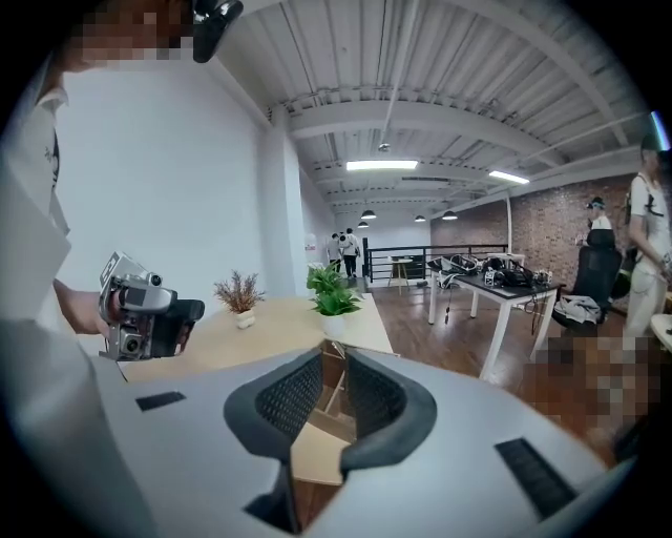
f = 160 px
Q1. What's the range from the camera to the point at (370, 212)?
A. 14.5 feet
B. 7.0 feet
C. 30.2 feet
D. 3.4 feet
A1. A.

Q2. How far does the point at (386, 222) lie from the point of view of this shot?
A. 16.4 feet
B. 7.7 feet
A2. A.

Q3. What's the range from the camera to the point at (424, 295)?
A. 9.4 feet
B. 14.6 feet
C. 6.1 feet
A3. A.

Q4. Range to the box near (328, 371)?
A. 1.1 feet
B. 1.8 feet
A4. A.

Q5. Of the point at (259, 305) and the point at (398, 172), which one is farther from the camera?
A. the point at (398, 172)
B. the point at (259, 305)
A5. A.

